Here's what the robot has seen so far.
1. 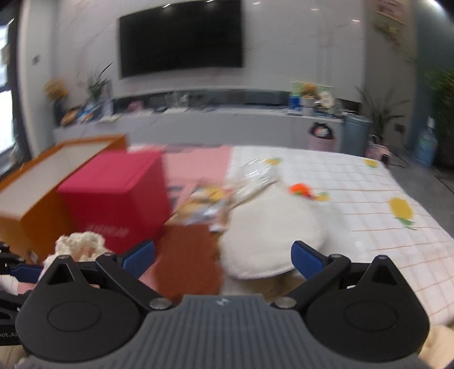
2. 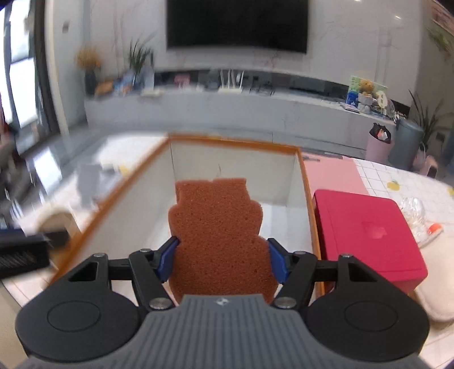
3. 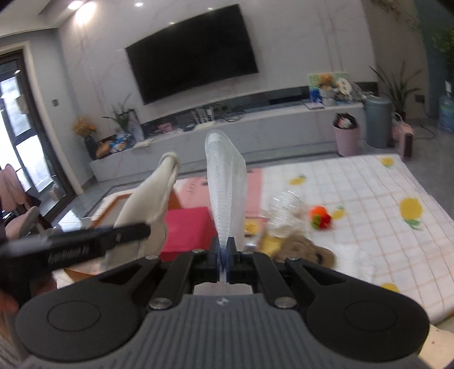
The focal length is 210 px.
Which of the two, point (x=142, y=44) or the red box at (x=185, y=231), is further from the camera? point (x=142, y=44)
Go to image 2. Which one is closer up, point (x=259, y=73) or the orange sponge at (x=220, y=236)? the orange sponge at (x=220, y=236)
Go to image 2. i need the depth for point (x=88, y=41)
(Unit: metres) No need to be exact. 1.6 m
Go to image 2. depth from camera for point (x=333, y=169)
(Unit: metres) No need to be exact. 0.5 m
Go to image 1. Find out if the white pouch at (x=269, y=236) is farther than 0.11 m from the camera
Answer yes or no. yes
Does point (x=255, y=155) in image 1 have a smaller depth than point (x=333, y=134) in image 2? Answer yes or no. yes
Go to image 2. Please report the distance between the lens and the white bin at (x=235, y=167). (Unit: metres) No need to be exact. 0.3 m
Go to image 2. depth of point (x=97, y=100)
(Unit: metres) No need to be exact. 1.8 m
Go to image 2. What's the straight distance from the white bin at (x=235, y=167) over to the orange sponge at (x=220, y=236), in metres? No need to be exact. 0.2 m
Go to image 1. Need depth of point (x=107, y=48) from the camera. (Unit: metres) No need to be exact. 1.6 m
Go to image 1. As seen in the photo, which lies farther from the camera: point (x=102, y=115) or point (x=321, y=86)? point (x=102, y=115)
